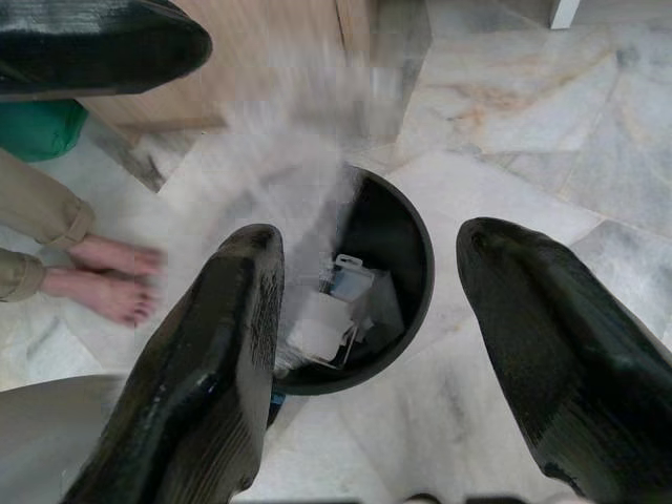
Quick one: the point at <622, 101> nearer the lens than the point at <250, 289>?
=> No.
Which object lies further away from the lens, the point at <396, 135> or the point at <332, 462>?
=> The point at <396, 135>.
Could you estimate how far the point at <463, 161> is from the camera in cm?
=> 84.2 cm.
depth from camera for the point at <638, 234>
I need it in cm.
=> 73.4 cm.
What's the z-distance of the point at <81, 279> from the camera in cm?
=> 84.5 cm.
